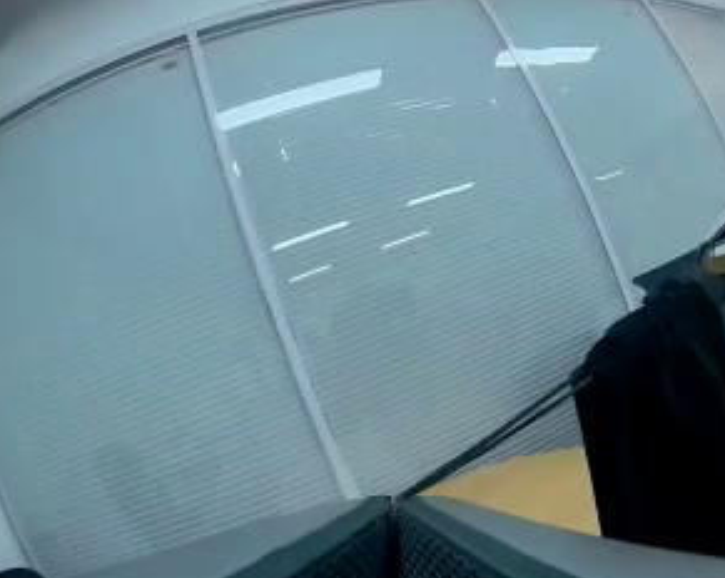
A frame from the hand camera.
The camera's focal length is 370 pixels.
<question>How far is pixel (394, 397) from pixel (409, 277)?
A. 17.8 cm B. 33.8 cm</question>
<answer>B</answer>
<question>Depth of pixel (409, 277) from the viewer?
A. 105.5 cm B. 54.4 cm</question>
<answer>A</answer>
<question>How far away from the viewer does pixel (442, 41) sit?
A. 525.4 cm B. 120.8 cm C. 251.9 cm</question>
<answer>B</answer>
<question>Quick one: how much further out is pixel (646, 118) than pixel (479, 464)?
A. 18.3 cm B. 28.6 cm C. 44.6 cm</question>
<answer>B</answer>
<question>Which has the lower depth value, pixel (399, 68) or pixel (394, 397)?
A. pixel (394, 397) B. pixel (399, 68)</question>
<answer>A</answer>
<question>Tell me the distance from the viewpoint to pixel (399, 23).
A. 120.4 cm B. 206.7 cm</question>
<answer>A</answer>
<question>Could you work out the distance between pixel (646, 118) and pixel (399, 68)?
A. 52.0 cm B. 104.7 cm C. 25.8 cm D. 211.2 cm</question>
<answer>B</answer>
